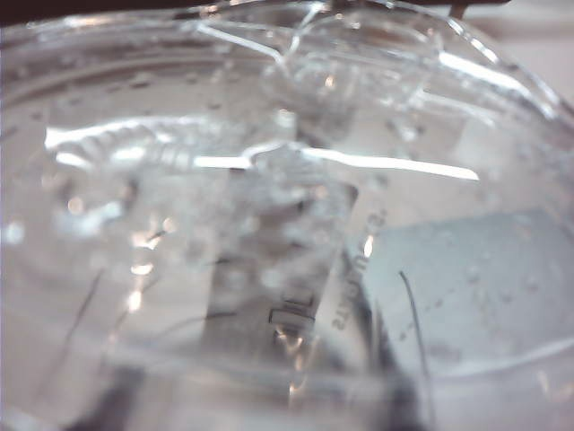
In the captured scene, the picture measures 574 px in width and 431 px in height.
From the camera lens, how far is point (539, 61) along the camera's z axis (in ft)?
1.80
